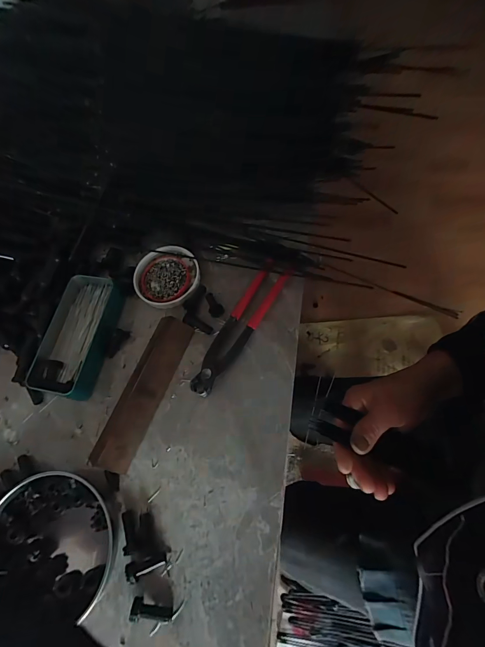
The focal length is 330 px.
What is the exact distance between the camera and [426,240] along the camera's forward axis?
1456mm

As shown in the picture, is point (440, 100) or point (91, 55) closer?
point (91, 55)

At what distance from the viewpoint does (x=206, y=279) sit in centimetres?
44.6

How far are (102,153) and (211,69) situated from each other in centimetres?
21.6

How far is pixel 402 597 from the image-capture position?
0.433m

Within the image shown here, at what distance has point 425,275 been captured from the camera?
4.607ft

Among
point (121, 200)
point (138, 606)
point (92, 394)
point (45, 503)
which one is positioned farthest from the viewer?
point (121, 200)

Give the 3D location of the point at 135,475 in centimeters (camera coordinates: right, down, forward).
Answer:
(-11.8, 16.7, 36.1)

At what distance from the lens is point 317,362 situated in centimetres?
119.8

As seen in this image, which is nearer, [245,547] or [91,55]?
[245,547]

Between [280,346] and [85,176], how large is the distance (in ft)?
1.255

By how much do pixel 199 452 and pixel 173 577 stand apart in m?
0.115

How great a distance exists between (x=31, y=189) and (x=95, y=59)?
0.682ft

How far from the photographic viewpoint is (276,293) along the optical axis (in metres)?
0.416

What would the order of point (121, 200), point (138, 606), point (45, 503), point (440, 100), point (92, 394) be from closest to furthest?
point (138, 606)
point (45, 503)
point (92, 394)
point (121, 200)
point (440, 100)

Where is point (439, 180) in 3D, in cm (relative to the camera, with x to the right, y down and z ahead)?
(92.2, -66.9, 154.1)

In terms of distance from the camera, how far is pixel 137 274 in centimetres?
45.0

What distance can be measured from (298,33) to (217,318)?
0.555 metres

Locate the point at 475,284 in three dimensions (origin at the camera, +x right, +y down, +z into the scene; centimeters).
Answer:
(95.6, -16.0, 134.9)

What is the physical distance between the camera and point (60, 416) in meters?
0.399

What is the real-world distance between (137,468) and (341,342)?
3.262 ft

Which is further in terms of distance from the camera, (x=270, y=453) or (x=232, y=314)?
(x=232, y=314)

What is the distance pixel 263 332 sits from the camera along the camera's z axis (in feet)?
1.324
